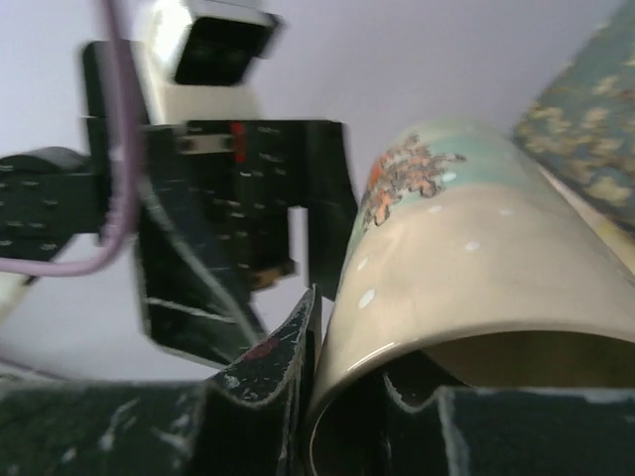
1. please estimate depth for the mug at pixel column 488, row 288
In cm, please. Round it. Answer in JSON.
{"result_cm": 8}
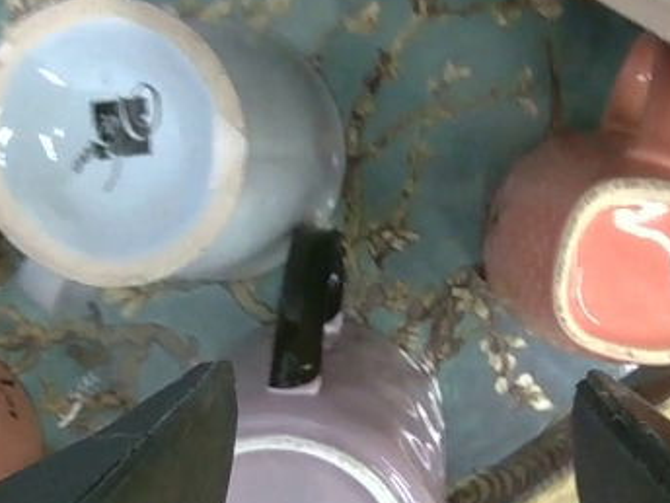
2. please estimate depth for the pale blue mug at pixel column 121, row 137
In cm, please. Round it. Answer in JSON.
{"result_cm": 20}
